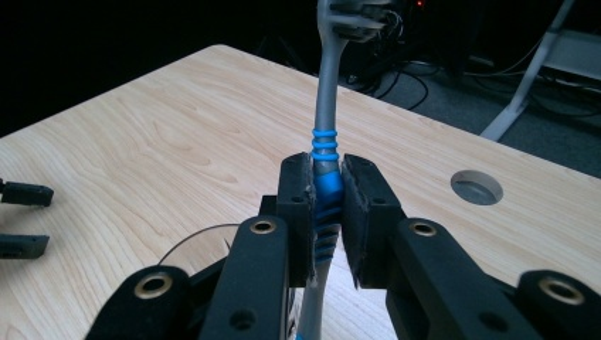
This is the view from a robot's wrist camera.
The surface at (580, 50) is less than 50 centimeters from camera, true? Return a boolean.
False

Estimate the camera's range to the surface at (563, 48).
121.8 centimeters

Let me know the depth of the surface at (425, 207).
30.5 centimeters

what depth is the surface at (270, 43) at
150.7 centimeters

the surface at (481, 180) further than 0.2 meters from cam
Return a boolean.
True

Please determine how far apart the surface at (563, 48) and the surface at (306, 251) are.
162.6 centimeters

